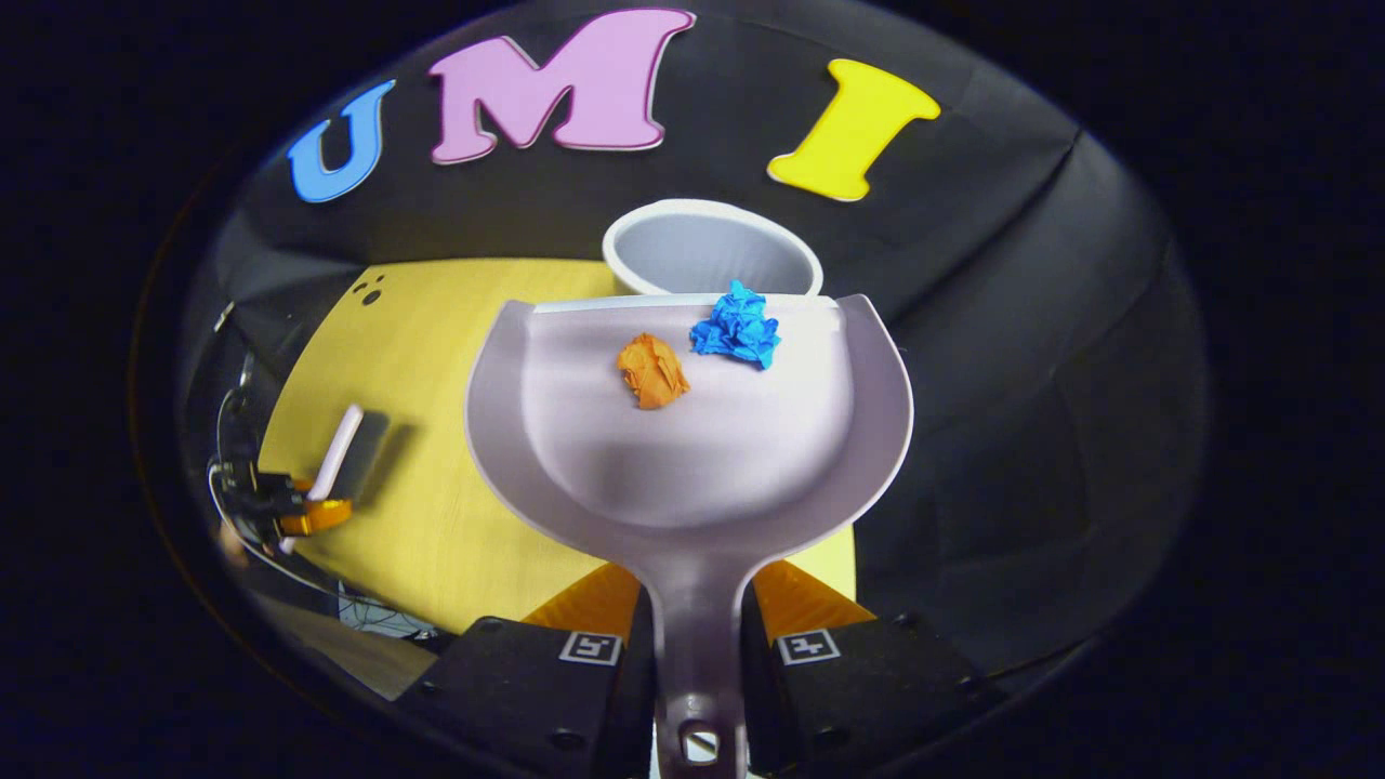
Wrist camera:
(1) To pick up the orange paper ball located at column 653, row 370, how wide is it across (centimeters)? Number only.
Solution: 3.0
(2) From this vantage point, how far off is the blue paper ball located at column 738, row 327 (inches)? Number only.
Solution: 6.9
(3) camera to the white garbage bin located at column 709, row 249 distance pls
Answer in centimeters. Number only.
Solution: 42.4
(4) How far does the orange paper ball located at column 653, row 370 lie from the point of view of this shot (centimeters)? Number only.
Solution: 17.7
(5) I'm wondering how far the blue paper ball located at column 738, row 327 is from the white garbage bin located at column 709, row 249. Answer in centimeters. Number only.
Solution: 30.9
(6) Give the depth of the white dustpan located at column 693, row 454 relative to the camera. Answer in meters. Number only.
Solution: 0.167
